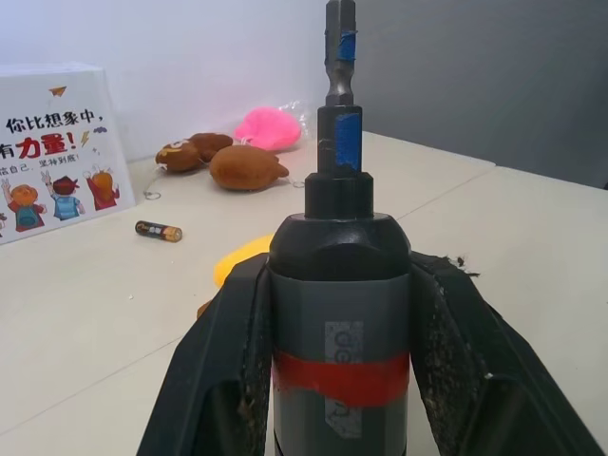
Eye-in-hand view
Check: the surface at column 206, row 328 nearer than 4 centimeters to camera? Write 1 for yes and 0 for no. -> 0
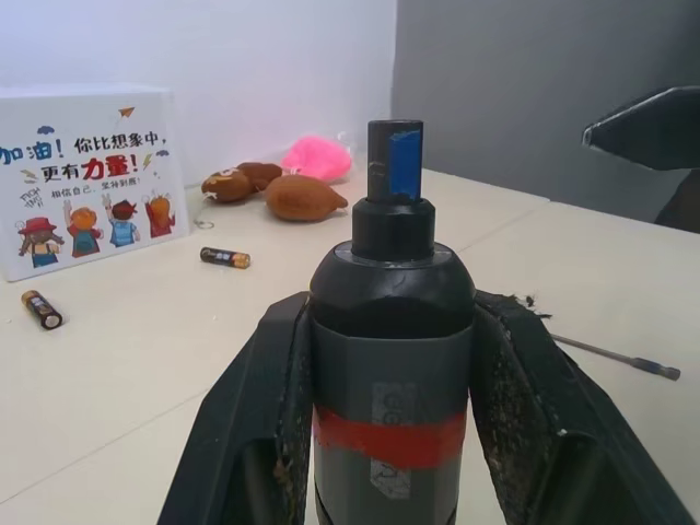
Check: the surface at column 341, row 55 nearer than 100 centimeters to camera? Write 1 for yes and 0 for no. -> 1
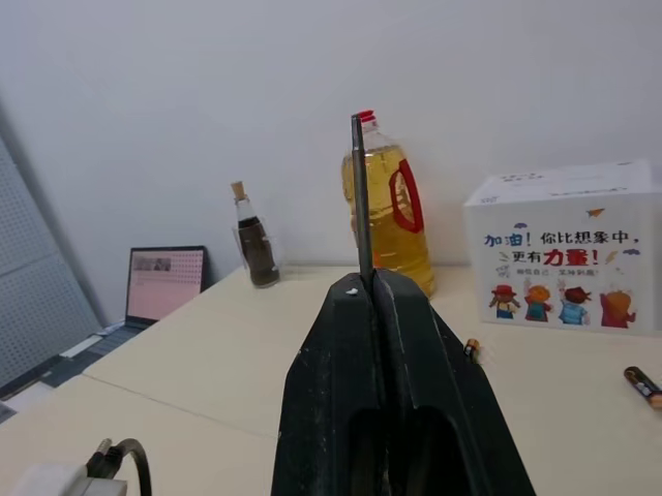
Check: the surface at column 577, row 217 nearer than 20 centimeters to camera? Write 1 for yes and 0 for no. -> 0
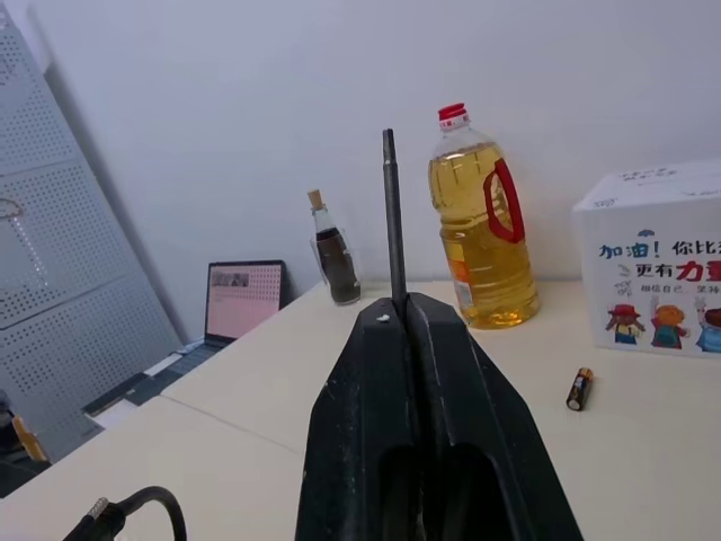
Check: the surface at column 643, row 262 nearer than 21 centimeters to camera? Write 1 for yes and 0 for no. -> 0
